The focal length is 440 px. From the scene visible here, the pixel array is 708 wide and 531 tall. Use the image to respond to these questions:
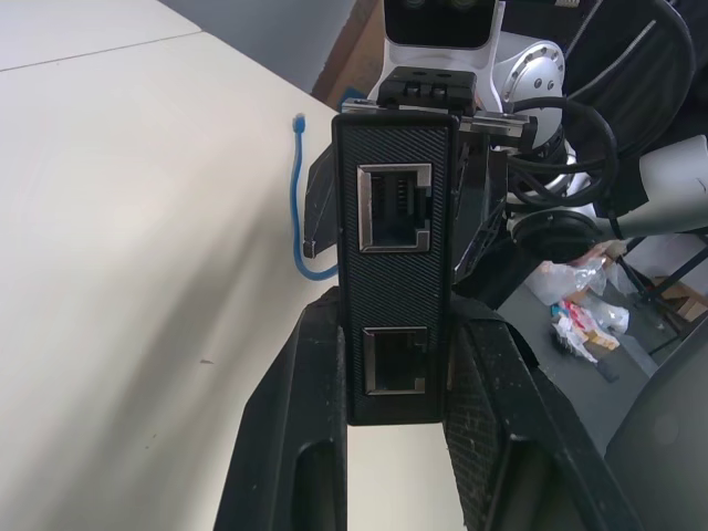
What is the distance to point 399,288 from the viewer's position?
0.080 meters

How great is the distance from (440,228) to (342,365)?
1.17 inches

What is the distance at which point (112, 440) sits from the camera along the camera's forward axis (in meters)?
0.164

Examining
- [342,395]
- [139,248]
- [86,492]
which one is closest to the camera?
[342,395]

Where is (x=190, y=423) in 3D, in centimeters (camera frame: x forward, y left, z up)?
(18.7, 7.1, -6.7)

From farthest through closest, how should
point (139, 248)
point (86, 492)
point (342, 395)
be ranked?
1. point (139, 248)
2. point (86, 492)
3. point (342, 395)

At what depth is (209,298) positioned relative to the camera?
0.245 meters

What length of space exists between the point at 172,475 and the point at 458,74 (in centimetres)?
19.2

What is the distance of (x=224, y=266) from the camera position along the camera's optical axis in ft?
0.882

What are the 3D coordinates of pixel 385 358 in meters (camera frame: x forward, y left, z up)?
(0.083, -0.006, -0.017)

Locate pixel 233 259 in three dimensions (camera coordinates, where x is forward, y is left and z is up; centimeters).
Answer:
(27.9, 7.7, 0.5)

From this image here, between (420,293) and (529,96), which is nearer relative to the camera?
(420,293)

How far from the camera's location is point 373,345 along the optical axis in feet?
0.270

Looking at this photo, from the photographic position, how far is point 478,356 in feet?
0.227

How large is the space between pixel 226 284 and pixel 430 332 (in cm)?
19.9

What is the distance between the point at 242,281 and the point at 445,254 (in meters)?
0.208

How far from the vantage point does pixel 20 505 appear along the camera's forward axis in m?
0.136

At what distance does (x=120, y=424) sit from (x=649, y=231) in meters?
0.380

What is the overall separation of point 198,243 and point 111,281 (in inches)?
2.51

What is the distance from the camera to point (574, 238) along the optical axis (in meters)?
0.328

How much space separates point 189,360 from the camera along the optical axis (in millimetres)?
209

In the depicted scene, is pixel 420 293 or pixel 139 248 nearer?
pixel 420 293
